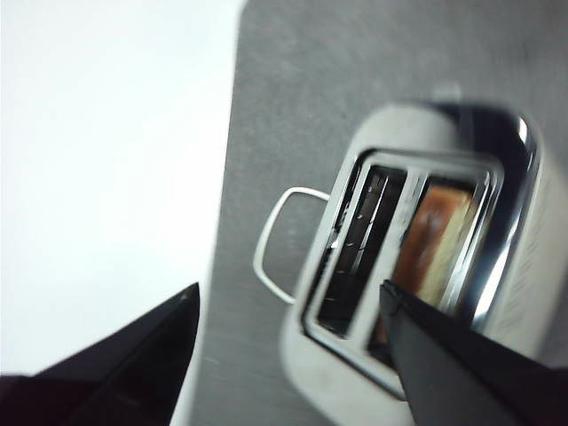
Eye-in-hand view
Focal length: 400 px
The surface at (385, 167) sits 12.7 inches from the camera.
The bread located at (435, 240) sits 10.9 inches from the camera.
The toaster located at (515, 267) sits 10.1 inches from the camera.
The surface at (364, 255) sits 13.8 inches from the camera.
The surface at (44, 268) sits 25.1 inches from the camera.
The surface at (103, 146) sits 26.6 inches from the camera.
